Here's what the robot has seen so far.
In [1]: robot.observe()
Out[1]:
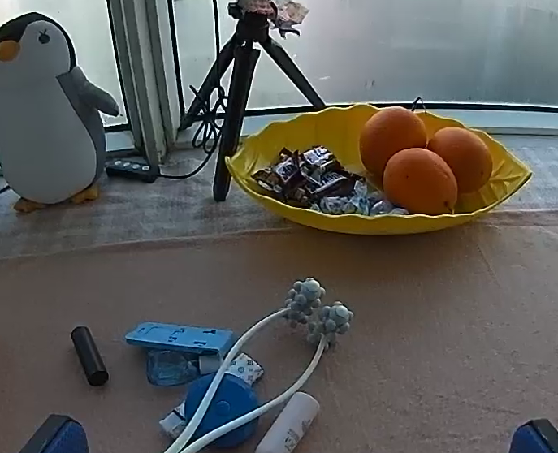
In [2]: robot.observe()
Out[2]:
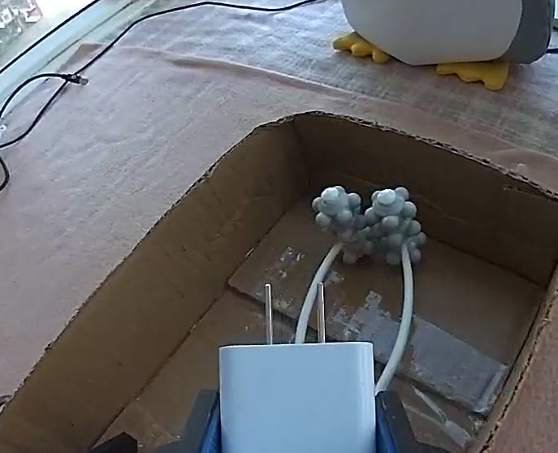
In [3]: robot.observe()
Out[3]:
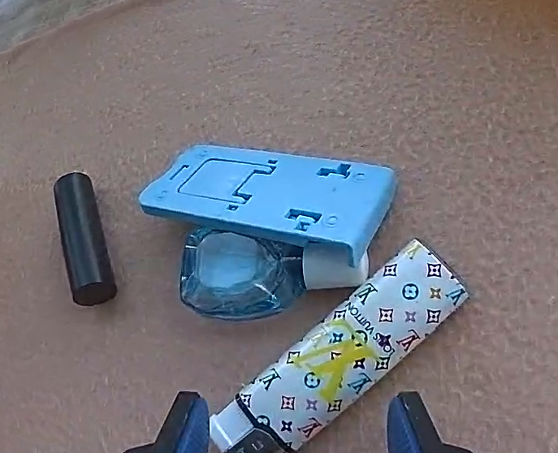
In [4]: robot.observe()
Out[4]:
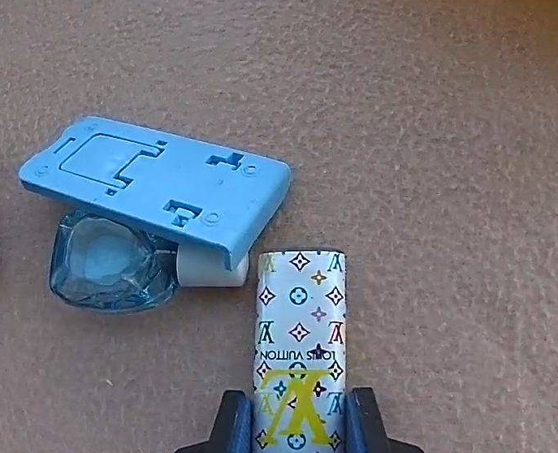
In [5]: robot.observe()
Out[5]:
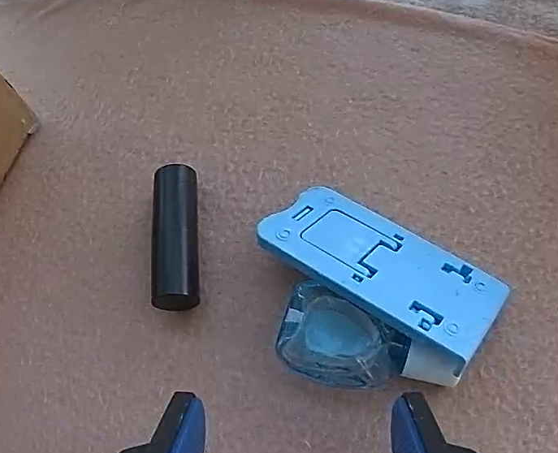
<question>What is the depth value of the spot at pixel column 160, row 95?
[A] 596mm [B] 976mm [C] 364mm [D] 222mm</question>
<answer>[D] 222mm</answer>
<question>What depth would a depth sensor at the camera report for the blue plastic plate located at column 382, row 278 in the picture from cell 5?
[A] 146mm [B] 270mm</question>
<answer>[A] 146mm</answer>
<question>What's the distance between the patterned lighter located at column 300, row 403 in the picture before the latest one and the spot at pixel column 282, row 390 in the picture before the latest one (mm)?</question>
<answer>5mm</answer>
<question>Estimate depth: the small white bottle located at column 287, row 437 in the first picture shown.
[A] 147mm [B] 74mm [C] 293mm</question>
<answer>[C] 293mm</answer>
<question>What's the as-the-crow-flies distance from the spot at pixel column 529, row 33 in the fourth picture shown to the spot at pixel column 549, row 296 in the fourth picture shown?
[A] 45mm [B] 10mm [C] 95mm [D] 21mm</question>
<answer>[C] 95mm</answer>
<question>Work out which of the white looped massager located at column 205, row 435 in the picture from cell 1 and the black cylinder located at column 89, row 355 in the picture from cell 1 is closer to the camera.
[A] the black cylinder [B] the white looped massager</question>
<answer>[B] the white looped massager</answer>
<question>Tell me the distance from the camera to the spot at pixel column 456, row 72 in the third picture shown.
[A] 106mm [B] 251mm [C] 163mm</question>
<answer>[C] 163mm</answer>
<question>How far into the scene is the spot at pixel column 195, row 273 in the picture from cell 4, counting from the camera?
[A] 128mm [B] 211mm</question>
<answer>[A] 128mm</answer>
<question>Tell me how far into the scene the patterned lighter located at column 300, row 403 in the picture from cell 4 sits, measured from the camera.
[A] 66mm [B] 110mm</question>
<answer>[B] 110mm</answer>
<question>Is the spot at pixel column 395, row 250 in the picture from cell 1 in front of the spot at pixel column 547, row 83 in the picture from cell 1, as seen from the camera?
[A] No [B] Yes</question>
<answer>[B] Yes</answer>
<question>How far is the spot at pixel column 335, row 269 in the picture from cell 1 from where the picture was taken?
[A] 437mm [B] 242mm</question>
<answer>[A] 437mm</answer>
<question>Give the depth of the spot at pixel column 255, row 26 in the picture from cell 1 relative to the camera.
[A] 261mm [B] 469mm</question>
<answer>[B] 469mm</answer>
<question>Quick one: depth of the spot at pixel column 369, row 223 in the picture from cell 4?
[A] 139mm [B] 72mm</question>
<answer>[A] 139mm</answer>
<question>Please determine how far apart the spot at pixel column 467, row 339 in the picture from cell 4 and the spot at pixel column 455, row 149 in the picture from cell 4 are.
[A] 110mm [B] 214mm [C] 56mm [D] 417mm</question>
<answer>[C] 56mm</answer>
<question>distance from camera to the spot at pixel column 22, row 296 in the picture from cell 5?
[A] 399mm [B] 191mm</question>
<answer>[B] 191mm</answer>
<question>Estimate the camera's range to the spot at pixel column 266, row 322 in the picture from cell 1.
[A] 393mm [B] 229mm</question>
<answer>[A] 393mm</answer>
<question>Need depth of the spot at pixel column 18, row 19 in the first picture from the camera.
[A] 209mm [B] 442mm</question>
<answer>[B] 442mm</answer>
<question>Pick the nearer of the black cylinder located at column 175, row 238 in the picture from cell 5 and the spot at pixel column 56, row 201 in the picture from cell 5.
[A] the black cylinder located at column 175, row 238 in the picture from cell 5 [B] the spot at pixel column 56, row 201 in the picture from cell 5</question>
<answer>[A] the black cylinder located at column 175, row 238 in the picture from cell 5</answer>
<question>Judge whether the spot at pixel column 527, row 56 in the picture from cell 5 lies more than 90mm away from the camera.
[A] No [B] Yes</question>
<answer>[B] Yes</answer>
